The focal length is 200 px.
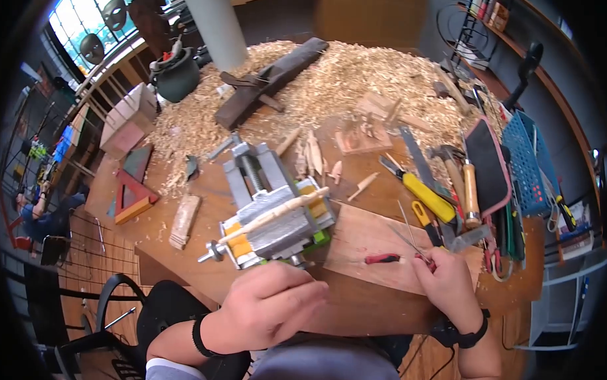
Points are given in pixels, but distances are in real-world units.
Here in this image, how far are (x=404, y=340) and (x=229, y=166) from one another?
0.592m

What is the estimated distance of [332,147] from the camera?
0.409m

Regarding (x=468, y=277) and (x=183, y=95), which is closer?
(x=468, y=277)

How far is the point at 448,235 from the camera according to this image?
303 millimetres

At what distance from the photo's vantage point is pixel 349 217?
339 millimetres

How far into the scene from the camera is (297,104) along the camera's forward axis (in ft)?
1.503

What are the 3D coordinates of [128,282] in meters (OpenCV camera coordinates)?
(-0.713, 0.370, 0.532)

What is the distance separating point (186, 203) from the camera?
1.254 ft

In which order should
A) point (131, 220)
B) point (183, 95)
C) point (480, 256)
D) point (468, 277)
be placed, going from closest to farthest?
point (468, 277) → point (480, 256) → point (131, 220) → point (183, 95)

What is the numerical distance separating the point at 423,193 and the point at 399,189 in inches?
1.97

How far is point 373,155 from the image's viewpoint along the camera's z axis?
39.7cm

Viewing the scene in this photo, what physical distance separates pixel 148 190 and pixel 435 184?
665 millimetres

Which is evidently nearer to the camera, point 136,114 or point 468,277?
point 468,277

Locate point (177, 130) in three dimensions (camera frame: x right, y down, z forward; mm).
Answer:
(-364, -172, 490)

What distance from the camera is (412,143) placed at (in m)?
0.396

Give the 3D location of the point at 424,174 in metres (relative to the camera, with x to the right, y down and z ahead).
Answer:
(0.249, -0.033, 0.365)

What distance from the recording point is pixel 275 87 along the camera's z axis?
469 millimetres

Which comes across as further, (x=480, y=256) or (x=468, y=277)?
(x=480, y=256)

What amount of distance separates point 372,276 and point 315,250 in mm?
110

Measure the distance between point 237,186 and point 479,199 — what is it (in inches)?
18.16

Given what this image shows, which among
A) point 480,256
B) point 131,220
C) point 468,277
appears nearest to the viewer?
point 468,277

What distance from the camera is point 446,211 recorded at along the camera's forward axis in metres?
0.314

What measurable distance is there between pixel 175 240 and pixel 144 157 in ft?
0.976
